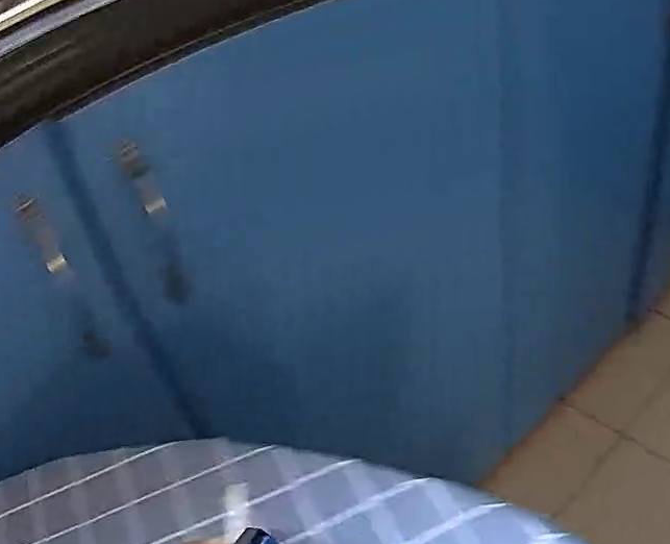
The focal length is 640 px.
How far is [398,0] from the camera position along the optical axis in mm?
421

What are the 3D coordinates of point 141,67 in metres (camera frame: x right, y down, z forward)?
(-0.110, -0.110, 0.326)

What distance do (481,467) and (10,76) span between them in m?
0.781

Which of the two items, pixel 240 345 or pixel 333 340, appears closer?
pixel 240 345

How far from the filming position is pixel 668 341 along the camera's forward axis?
1.053 meters

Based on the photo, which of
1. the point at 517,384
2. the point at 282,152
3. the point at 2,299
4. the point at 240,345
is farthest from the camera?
the point at 517,384

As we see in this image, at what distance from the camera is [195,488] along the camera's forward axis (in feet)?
0.939

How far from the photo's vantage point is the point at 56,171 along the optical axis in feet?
1.042

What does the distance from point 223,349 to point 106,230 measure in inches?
5.34

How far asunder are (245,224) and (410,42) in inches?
6.89

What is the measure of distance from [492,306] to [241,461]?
458 millimetres

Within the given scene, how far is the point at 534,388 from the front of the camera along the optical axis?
34.24 inches

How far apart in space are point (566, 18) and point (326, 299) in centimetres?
35.0

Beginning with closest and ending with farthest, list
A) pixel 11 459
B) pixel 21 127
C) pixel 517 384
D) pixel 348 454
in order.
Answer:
1. pixel 21 127
2. pixel 11 459
3. pixel 348 454
4. pixel 517 384

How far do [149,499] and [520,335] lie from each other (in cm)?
57.9

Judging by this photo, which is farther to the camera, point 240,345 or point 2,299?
point 240,345

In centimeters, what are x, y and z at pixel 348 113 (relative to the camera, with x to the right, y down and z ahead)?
(0.6, -11.0, 44.0)

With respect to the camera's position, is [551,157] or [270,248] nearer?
[270,248]

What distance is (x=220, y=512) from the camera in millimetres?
274

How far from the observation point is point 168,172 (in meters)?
0.365

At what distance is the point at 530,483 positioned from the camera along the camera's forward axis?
2.931 ft

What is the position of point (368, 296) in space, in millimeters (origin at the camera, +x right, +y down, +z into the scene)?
(28, 21, 539)

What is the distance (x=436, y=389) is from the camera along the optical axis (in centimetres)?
67.7
